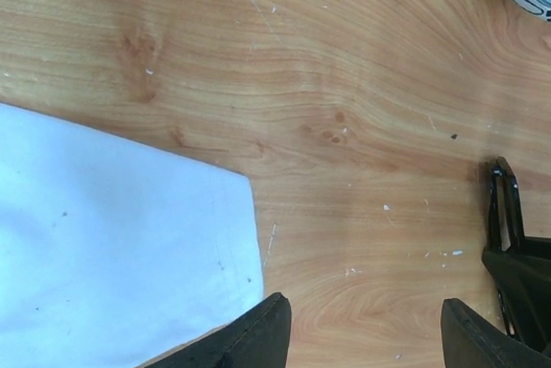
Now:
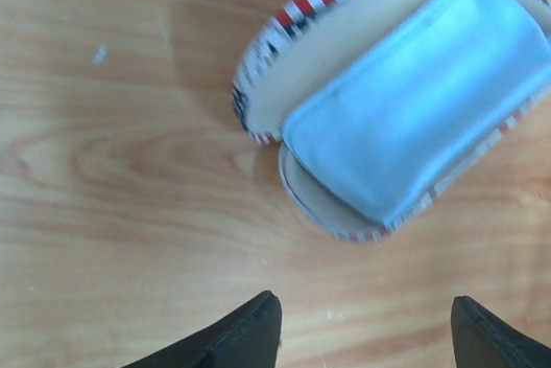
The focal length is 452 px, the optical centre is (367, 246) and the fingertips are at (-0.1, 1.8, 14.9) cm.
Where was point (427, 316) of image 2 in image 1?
[544, 161]
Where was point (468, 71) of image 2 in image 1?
out of view
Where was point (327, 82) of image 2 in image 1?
out of view
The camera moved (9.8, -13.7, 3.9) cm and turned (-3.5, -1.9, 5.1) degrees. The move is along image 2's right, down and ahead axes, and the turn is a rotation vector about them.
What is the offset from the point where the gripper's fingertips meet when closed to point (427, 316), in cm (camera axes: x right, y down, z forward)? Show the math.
Same point in image 1: (544, 161)
Lens distortion: small
Without the rotation = (544, 161) rotated by (3.5, 1.9, -5.1) degrees = (554, 114)
Parallax in y = 114 − 316 = -202 px
Pixels from centre = 114 − 246 = -132 px
Depth = (focal length × move down − pixels from centre × move ahead) / parallax = (452 × (-13.7) − (-132) × 3.9) / (-202) = (-6192.4 − (-514.8)) / (-202) = -5677.6 / (-202) = 28.1 cm
Right of the camera = (x − centre x) × depth / focal length = (427 − 367) × 28.1 / 452 = 3.7 cm
Down from the camera = (y − centre y) × depth / focal length = (316 − 246) × 28.1 / 452 = 4.4 cm
Offset = (right, down, depth) − fingertips = (3.7, 4.4, 28.1) − (-0.1, 1.8, 14.9) = (3.8, 2.6, 13.2) cm
Would the fingertips close on that exact spot? no
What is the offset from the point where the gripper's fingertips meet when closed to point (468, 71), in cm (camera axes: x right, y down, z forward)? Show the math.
Same point in image 1: out of view, so can't triangulate
Estimated depth ≈ 20.4 cm
Right of the camera = (x − centre x) × depth / focal length = (468 − 367) × 20.4 / 452 = 4.6 cm
Down from the camera = (y − centre y) × depth / focal length = (71 − 246) × 20.4 / 452 = -7.9 cm
Offset = (right, down, depth) − fingertips = (4.6, -7.9, 20.4) − (-0.1, 1.8, 14.9) = (4.7, -9.7, 5.5) cm
Would the fingertips close on that exact spot? no
